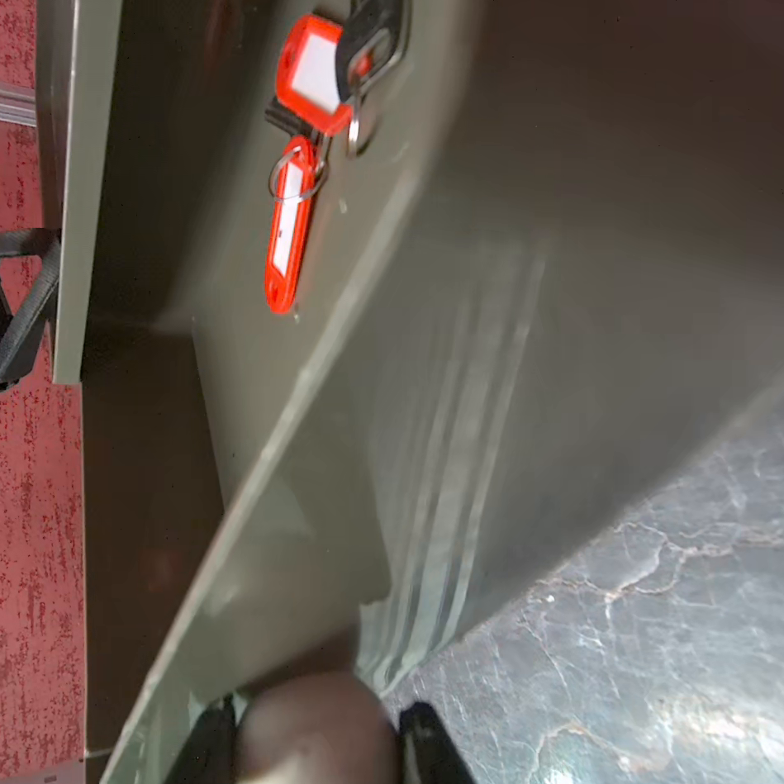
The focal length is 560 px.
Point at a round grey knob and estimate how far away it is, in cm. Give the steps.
Position in the image: (311, 765)
Endpoints: (237, 774), (396, 778)
Apparent span = sqrt((396 - 237)**2 + (778 - 774)**2) = 159 px
Real span ~ 2.4 cm
Depth = focal length * real span / apparent span = 560 * 2.4 / 159 = 8.5 cm
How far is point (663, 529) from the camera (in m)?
0.228
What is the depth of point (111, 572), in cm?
19.9
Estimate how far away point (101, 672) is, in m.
0.179
